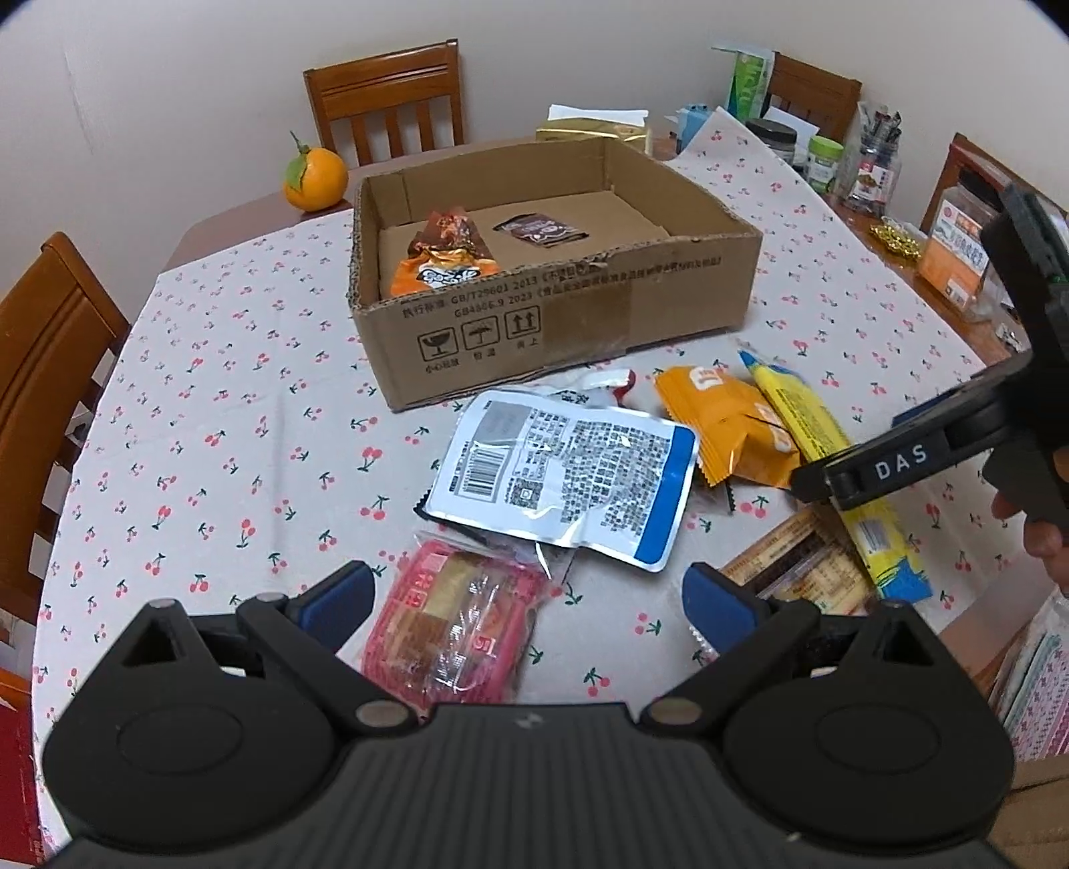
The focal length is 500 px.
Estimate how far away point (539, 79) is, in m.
1.06
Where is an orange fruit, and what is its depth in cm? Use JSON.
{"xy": [313, 178], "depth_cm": 46.1}
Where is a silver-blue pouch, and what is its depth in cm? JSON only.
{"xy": [568, 478], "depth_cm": 21.3}
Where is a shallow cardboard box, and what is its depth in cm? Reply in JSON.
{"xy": [574, 333], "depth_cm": 28.2}
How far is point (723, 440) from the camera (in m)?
0.21
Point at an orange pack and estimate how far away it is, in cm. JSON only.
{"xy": [724, 420], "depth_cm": 21.6}
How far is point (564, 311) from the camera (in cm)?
26.6
